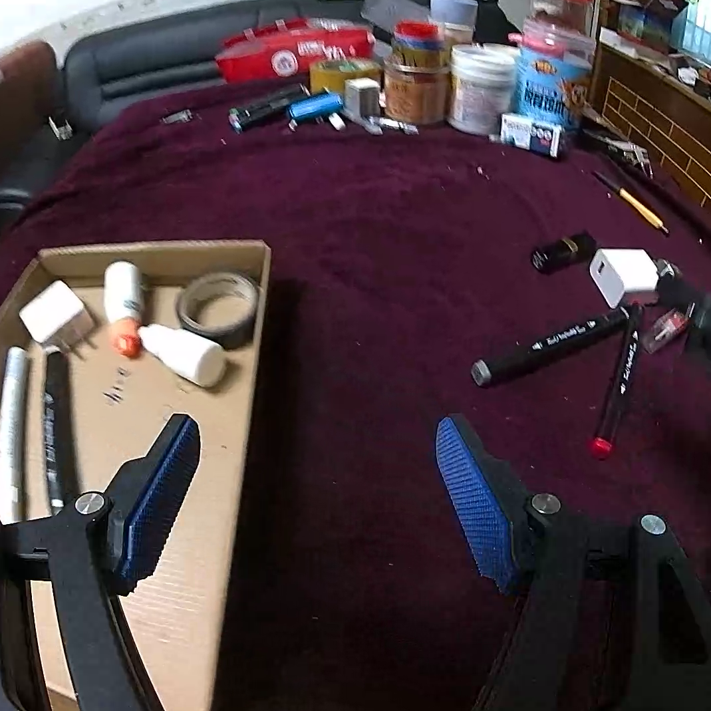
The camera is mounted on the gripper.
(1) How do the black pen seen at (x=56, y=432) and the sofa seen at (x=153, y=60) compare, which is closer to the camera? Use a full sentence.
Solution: Of the black pen seen at (x=56, y=432) and the sofa seen at (x=153, y=60), the lower depth value goes to the black pen.
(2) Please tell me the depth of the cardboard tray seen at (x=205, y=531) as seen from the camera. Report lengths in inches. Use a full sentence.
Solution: The z-distance from the camera to the cardboard tray seen at (x=205, y=531) is 7.0 in.
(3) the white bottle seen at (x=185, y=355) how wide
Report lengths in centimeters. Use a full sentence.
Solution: Edge to edge, the white bottle seen at (x=185, y=355) spans 2.6 cm.
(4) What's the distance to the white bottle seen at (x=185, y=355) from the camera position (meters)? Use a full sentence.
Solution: The white bottle seen at (x=185, y=355) sits 0.222 m from the camera.
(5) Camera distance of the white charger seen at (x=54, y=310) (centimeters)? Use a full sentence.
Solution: The white charger seen at (x=54, y=310) sits 25.4 cm from the camera.
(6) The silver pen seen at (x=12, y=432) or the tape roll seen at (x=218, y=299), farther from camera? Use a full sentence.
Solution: Of the silver pen seen at (x=12, y=432) and the tape roll seen at (x=218, y=299), the one sitting further away is the tape roll.
